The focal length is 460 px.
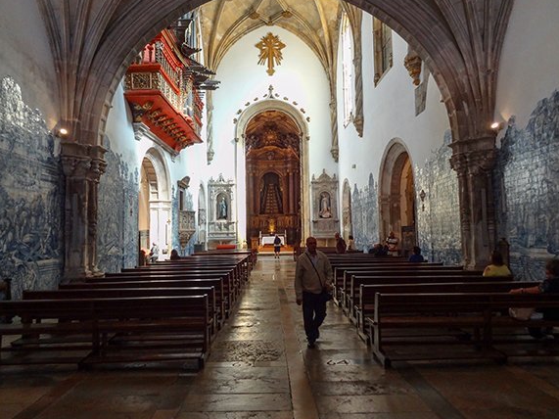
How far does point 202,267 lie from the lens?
9.77 meters

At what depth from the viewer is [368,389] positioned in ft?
13.3

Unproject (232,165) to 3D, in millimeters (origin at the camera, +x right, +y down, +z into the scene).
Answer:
(-2607, -2416, 25632)

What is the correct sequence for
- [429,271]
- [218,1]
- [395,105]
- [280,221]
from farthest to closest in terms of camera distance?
[280,221]
[218,1]
[395,105]
[429,271]

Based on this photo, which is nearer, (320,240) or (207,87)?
(207,87)

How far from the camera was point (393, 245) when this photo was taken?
14.4 meters

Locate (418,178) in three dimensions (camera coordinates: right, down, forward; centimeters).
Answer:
(397, -88, 1324)

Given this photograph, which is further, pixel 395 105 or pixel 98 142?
pixel 395 105

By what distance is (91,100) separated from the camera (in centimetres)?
982

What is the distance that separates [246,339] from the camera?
6.05m

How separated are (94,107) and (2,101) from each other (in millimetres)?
2885

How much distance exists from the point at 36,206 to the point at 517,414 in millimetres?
7991

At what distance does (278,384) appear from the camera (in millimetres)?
4226

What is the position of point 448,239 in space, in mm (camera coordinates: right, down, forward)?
(4086, 720, 11196)

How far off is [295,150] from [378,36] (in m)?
18.2

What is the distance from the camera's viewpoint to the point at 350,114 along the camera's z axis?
21813 millimetres

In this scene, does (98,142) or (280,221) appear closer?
(98,142)

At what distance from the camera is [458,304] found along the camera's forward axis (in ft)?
16.4

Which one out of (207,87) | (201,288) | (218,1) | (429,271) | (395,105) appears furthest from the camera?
(218,1)

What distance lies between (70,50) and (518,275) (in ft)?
32.4

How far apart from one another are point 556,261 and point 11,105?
317 inches

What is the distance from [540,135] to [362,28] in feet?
40.9

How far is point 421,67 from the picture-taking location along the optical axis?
12599 mm
